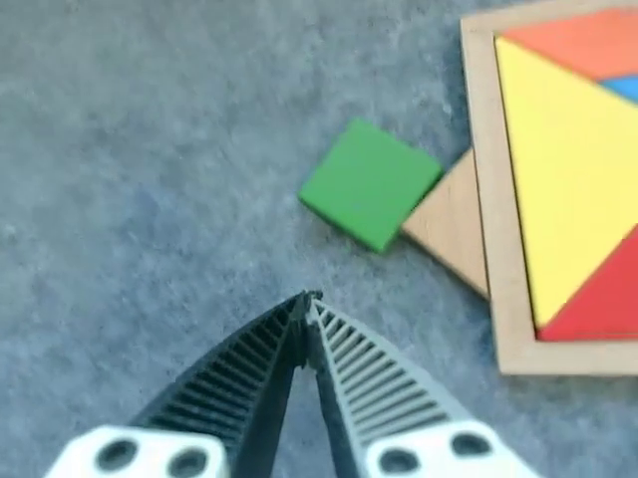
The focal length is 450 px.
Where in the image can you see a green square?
column 369, row 181
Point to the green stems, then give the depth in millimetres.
The camera can't see the green stems from here.
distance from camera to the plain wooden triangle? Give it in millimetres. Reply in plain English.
Somewhere near 142mm.
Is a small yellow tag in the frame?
no
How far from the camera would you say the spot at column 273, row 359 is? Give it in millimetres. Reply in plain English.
Around 104mm.
